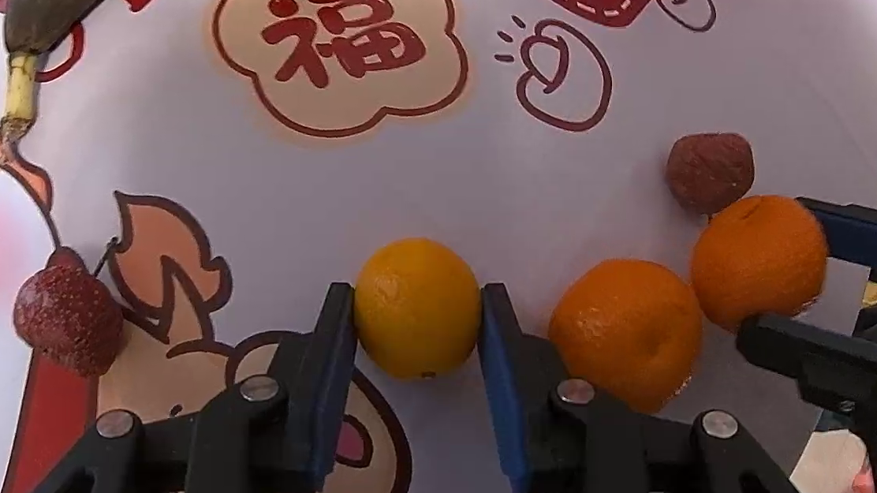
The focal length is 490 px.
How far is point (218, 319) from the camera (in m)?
0.128
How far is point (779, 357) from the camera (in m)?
0.094
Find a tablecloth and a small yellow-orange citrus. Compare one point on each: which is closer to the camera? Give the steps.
Tablecloth: pixel (332, 185), depth ≈ 14.4 cm
Small yellow-orange citrus: pixel (416, 318), depth ≈ 10.5 cm
Comparison: 10.5 < 14.4
Closer to the camera: small yellow-orange citrus
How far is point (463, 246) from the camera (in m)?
0.144
